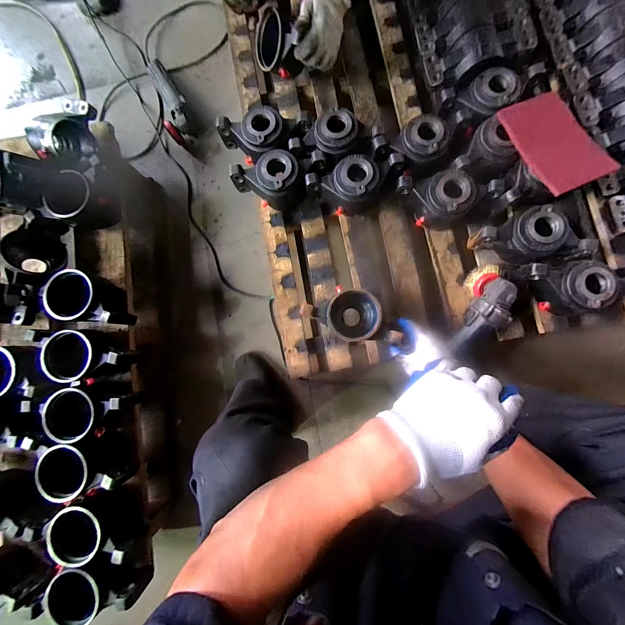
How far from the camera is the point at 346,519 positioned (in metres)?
0.234

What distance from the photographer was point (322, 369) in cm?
74.8

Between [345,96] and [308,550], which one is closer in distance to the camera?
[308,550]

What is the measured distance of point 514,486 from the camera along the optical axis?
0.340 meters

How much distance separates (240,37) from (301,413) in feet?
3.582

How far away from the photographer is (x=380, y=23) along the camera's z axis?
74.9 cm

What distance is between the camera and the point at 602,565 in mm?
224

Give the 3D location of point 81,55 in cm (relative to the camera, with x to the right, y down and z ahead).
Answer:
(-81.2, -90.3, 93.6)

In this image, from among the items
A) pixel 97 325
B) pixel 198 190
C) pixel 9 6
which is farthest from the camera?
pixel 9 6

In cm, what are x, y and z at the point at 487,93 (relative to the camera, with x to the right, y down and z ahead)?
(39.7, -49.8, 60.5)

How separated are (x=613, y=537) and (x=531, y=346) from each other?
559 mm

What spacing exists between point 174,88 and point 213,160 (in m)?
0.270

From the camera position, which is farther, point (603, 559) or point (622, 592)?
point (603, 559)

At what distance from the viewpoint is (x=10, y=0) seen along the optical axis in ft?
3.193

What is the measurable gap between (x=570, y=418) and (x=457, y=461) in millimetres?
314

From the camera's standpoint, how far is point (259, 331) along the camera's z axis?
0.785 m

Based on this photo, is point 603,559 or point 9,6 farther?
point 9,6

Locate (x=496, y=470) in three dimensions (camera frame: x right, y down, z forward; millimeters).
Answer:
(255, 219, 369)

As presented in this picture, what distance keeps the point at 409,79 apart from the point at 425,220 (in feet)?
1.393

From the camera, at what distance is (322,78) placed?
736 mm

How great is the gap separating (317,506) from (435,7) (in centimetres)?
106.0

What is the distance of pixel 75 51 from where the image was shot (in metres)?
0.943

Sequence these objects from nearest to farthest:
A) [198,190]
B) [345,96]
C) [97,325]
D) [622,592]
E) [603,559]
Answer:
[622,592], [603,559], [97,325], [345,96], [198,190]
